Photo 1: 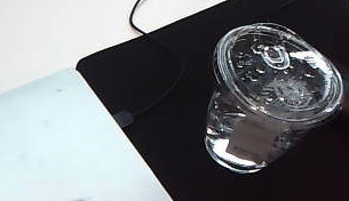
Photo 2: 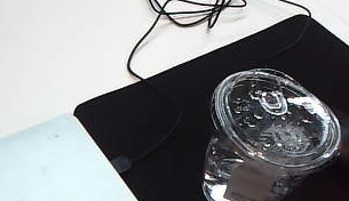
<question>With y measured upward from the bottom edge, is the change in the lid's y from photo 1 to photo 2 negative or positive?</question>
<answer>negative</answer>
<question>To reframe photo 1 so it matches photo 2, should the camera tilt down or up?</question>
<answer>up</answer>
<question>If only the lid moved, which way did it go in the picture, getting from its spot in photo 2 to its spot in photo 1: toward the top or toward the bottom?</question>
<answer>toward the top</answer>
